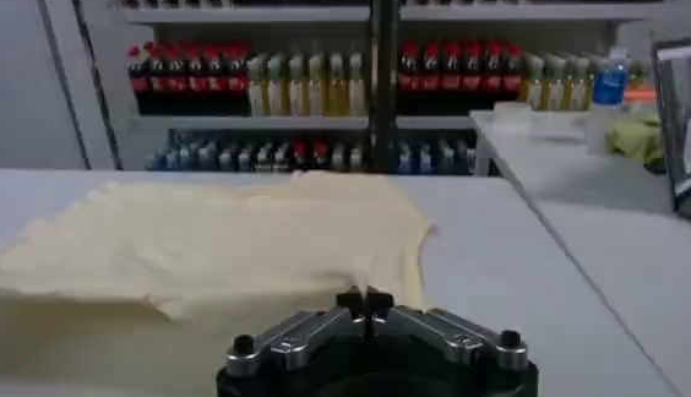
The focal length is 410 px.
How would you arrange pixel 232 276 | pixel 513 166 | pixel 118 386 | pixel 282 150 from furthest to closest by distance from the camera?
1. pixel 282 150
2. pixel 513 166
3. pixel 232 276
4. pixel 118 386

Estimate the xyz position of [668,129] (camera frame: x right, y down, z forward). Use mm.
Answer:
(483, -103, 595)

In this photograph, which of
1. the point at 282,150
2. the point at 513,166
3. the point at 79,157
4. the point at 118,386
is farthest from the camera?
the point at 79,157

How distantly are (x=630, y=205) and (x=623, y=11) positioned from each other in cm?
102.2

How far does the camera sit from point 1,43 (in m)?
2.083

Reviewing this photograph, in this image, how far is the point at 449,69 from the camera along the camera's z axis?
1.422 m

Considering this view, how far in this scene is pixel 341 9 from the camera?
136.5 cm

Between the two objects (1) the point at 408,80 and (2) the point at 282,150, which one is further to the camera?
(2) the point at 282,150

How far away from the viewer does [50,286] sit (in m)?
0.445

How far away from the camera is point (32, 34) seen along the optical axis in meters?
2.055

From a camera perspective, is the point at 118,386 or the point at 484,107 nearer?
the point at 118,386

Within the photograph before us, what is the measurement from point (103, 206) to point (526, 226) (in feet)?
2.142

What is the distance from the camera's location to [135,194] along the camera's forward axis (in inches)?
27.29

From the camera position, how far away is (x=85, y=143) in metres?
2.249

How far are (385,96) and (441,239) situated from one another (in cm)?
89.3

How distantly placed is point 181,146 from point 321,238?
1.358 metres

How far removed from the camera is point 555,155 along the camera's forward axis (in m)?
0.879

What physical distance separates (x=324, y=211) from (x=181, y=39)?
4.745 ft

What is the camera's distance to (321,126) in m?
1.473

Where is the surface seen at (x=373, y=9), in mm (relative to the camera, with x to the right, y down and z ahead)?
(85, -583, 1272)

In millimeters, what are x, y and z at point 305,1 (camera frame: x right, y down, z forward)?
(-136, -668, 1408)

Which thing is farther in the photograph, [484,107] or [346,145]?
[346,145]

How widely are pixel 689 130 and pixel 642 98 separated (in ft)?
1.559
